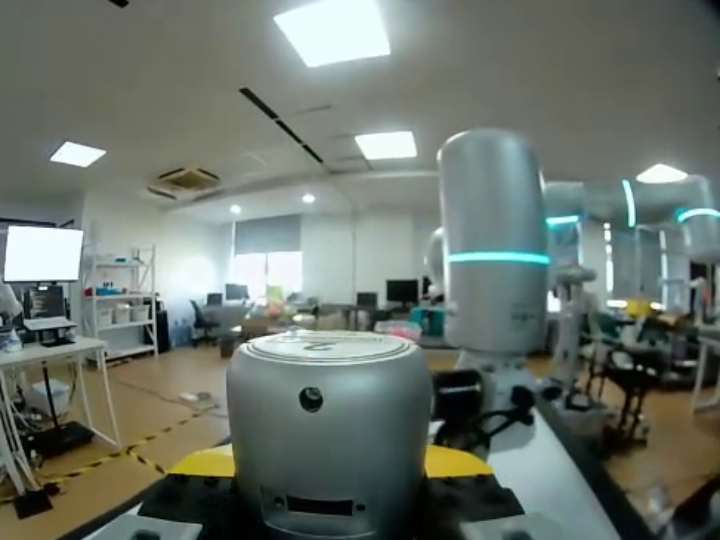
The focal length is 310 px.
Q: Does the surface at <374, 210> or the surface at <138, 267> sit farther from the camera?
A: The surface at <374, 210>.
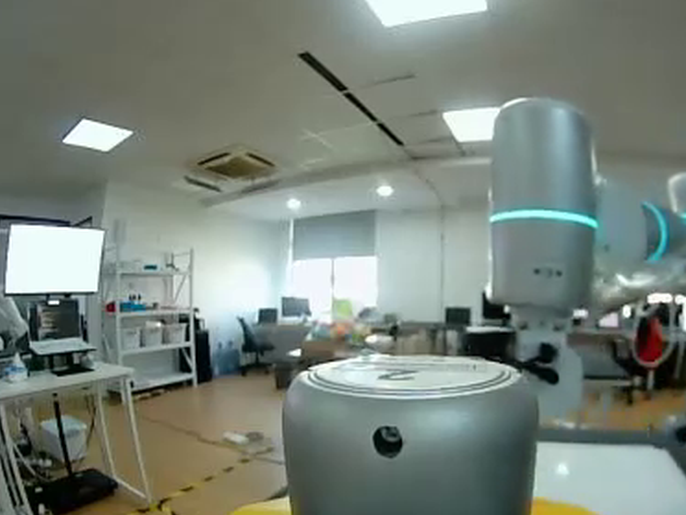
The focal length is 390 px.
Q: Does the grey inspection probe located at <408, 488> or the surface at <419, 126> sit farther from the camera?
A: The surface at <419, 126>.
